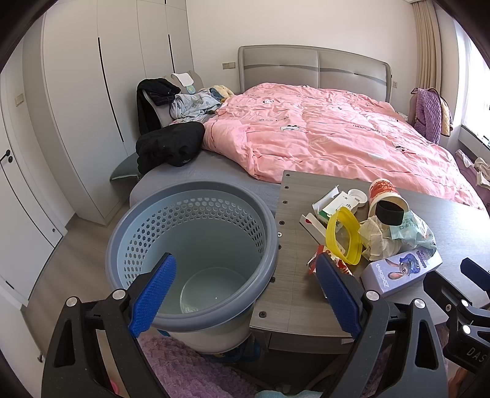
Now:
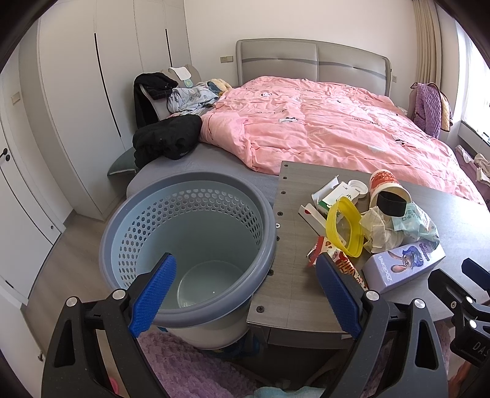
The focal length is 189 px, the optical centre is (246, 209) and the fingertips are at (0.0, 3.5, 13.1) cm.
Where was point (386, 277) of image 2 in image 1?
[383, 284]
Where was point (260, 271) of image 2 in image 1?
[263, 278]
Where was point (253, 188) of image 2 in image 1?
[255, 197]
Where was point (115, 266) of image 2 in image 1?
[121, 272]
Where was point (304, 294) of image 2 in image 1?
[305, 300]
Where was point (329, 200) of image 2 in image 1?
[329, 210]
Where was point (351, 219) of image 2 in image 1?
[350, 228]
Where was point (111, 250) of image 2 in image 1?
[117, 256]
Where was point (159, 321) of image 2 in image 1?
[161, 325]
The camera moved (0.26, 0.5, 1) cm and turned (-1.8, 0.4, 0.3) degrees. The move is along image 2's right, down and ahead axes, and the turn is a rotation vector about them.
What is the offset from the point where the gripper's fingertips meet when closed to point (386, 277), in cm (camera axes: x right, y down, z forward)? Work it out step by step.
In image 1: (383, 284)
Lens distortion: too large to triangulate
Depth ≈ 15.6 cm
Right of the camera ≈ 15.5 cm
Down from the camera ≈ 7.5 cm
From the fingertips = (right, down, depth) - fingertips = (15.5, 7.5, 15.6) - (0.0, 3.5, 13.1) = (15.5, 4.0, 2.5) cm
Is that point where the fingertips would close? no
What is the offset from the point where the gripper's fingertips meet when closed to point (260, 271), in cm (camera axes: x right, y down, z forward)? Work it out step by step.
In image 1: (263, 278)
Lens distortion: small
With the camera's turn undone = (263, 278) rotated by (1.8, -0.4, -0.3) degrees = (262, 271)
Disparity in x = 262 - 260 = 2 px, too small to triangulate
Depth ≈ 19.3 cm
Right of the camera ≈ 1.5 cm
Down from the camera ≈ 6.6 cm
From the fingertips = (right, down, depth) - fingertips = (1.5, 6.6, 19.3) - (0.0, 3.5, 13.1) = (1.5, 3.1, 6.2) cm
Is that point where the fingertips would close? no
